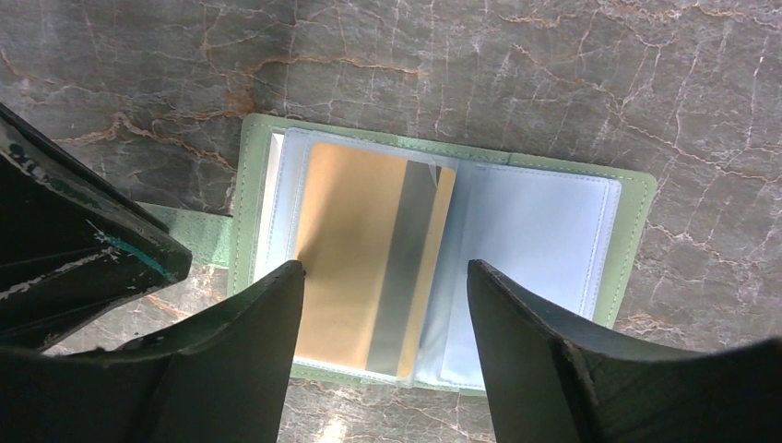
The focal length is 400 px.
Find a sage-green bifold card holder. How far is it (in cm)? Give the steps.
Location: (544, 216)
Opposite edges: (231, 238), (621, 297)
Size in pixels = √((621 − 231)² + (297 − 238)²) = 394 px
Physical size ≈ 16.7 cm
Distance = focal length × physical size ÷ size in pixels = 400 × 16.7 ÷ 394 = 17.0 cm
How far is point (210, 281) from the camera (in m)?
0.16
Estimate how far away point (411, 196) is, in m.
0.15
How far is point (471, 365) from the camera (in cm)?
16.7
